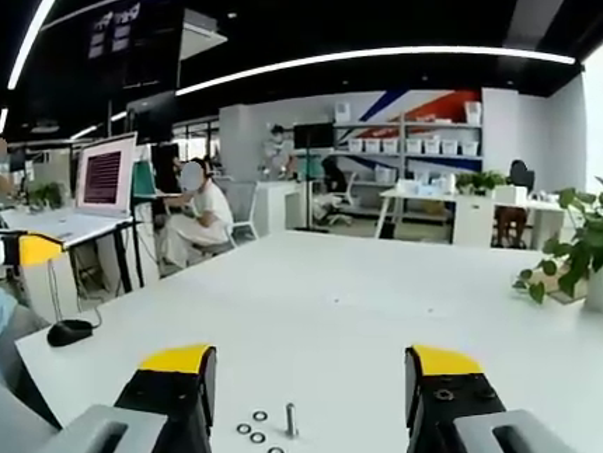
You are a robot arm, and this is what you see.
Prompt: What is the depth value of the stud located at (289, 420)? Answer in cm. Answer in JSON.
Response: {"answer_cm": 27.9}

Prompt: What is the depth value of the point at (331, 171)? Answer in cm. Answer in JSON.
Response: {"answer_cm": 497.4}

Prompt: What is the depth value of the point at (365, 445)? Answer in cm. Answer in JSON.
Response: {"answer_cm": 26.3}

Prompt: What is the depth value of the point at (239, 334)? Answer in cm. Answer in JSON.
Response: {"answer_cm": 51.3}

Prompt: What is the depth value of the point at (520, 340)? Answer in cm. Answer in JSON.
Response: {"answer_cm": 41.1}

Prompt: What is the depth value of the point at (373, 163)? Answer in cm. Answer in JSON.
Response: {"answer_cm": 555.2}

